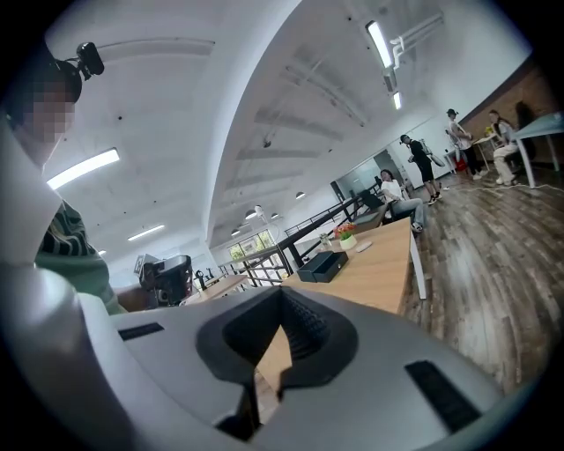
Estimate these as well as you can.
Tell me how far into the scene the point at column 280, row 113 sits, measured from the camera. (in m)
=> 2.580 meters, roughly.
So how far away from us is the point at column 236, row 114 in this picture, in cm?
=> 90.9 centimeters, roughly.
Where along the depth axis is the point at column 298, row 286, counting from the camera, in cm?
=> Around 77.0 centimeters.
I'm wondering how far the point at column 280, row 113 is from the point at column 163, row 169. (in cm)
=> Close to 312.2 centimeters.
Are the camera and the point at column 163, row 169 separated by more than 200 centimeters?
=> yes
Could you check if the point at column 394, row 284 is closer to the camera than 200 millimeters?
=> no
